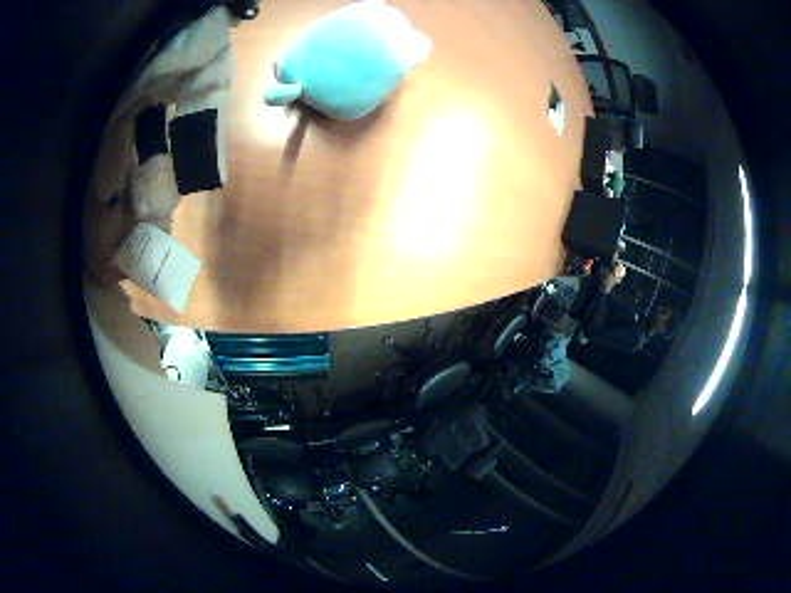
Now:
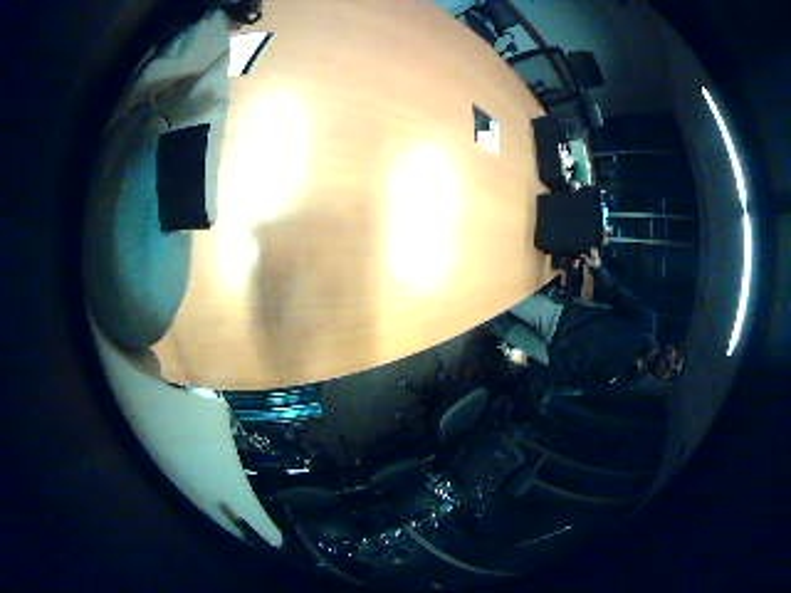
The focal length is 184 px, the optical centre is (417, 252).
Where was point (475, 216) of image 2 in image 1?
[533, 185]
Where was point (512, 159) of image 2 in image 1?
[567, 146]
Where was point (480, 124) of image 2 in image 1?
[551, 103]
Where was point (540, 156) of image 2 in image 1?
[584, 154]
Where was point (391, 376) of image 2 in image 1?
[382, 334]
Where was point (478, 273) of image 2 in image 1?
[520, 243]
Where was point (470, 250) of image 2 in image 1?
[521, 218]
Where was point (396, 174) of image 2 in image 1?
[487, 111]
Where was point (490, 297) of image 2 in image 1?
[519, 272]
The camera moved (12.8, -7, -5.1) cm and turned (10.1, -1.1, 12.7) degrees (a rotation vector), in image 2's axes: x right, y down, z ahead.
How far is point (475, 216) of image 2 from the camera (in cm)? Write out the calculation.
In image 1: (533, 185)
Lens distortion: too large to triangulate
Depth ~ 54.4 cm
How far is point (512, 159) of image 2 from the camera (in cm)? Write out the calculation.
In image 1: (567, 146)
Lens distortion: too large to triangulate
Depth ~ 67.1 cm
